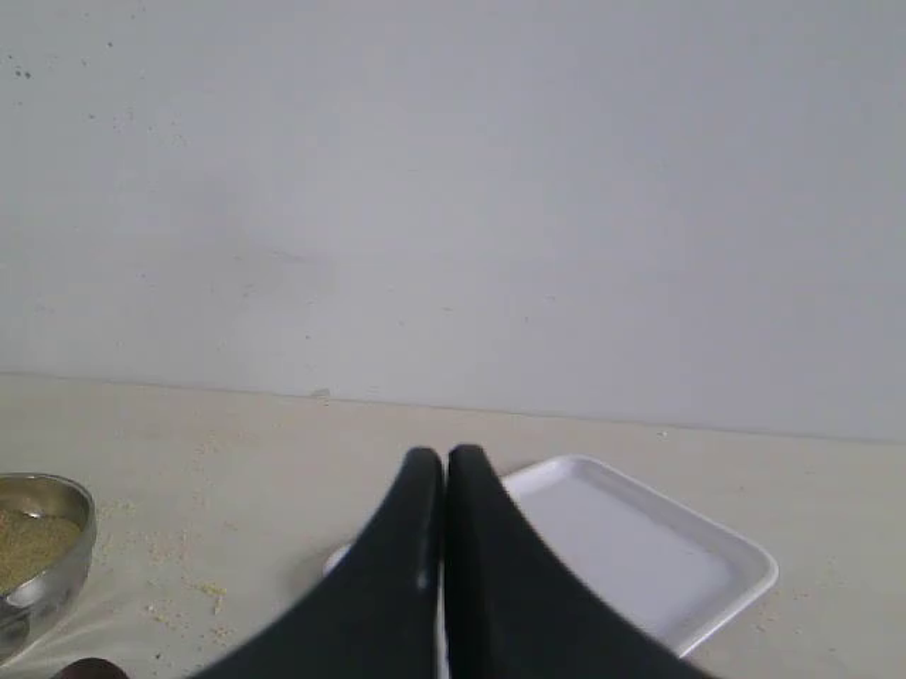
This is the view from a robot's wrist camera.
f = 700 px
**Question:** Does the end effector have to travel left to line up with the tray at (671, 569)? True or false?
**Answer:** false

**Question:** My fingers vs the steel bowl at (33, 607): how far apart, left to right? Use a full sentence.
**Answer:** To be in line with the steel bowl at (33, 607), the fingertips should slide 21.5 centimetres left.

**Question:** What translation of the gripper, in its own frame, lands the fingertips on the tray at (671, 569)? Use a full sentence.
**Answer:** The TCP reaches the tray at (671, 569) after a tool-frame translation of 15.7 centimetres right, 26.5 centimetres down and 28.9 centimetres forward.

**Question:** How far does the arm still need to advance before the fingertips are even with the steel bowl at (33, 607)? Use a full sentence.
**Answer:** The approach-axis offset between the TCP and the steel bowl at (33, 607) is 19.1 centimetres.

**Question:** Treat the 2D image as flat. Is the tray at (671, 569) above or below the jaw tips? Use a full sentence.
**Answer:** In the 2D image, the tray at (671, 569) is below the jaw tips.

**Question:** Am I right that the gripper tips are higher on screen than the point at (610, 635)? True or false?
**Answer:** True.

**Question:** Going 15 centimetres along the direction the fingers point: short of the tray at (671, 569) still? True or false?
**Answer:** true

